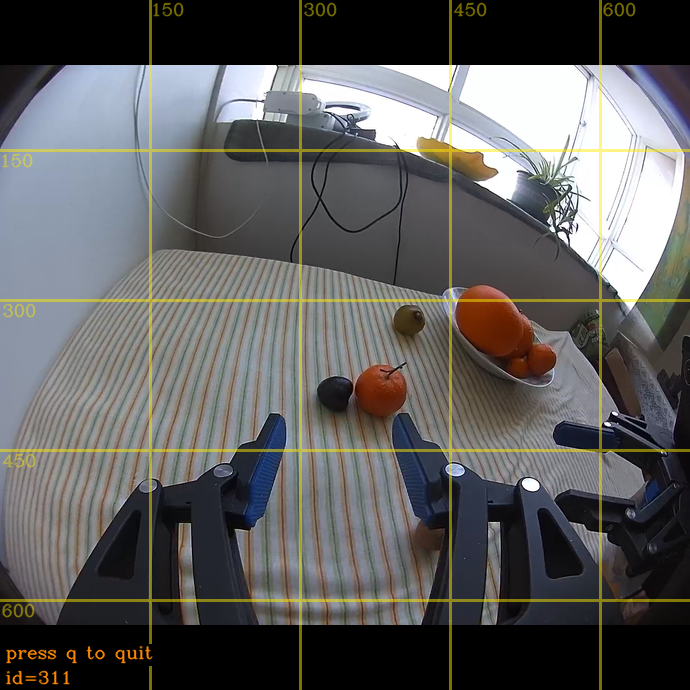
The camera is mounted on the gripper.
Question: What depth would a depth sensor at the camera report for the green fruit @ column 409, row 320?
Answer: around 25.9 centimetres

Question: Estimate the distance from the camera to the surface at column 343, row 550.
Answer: around 11.5 centimetres

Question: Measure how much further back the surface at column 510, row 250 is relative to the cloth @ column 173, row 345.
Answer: around 31.5 centimetres

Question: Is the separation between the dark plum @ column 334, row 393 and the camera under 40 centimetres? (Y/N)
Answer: Y

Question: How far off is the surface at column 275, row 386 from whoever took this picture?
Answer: around 18.9 centimetres

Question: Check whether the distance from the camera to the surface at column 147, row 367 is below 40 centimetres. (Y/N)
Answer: Y

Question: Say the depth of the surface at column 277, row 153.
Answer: around 35.1 centimetres

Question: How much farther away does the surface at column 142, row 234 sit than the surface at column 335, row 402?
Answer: around 7.3 centimetres

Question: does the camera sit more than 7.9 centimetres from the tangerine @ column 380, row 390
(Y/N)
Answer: Y

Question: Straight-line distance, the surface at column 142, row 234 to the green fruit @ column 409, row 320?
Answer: around 35.5 centimetres

